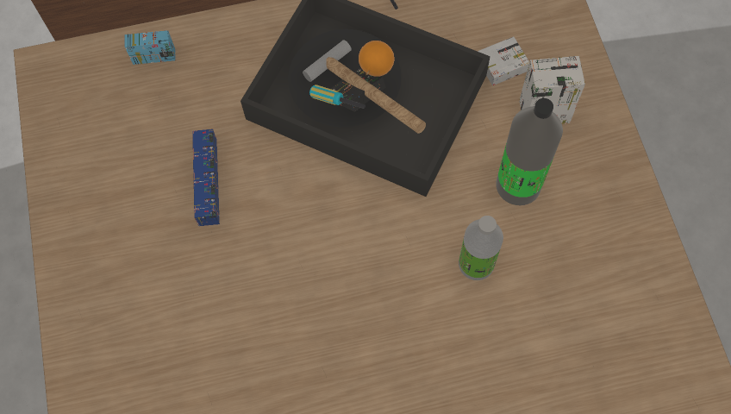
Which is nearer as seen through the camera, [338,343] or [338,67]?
[338,343]

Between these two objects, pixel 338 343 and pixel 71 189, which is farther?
pixel 71 189

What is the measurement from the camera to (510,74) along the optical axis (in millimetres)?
1857

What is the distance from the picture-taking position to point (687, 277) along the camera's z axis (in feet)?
5.576

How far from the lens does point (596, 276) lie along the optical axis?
67.06 inches

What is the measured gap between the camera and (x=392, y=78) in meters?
1.855

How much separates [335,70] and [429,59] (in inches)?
7.97

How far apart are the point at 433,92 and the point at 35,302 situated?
58.40 inches

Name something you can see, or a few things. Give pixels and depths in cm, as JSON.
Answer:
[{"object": "hammer", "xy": [361, 84], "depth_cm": 179.6}, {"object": "box", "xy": [150, 47], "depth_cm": 185.3}]

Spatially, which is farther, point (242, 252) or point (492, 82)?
point (492, 82)

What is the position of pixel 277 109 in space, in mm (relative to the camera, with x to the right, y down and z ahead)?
(-179, -197, 1851)

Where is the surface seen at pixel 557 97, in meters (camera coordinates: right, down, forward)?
(0.363, -0.208, 1.725)

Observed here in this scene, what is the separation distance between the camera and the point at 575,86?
1.695 metres

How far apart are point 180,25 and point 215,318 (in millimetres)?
654

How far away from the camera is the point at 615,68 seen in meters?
2.972

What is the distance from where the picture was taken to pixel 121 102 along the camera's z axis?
1868mm

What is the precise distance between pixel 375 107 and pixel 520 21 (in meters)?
0.374

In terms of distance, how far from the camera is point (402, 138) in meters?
1.821
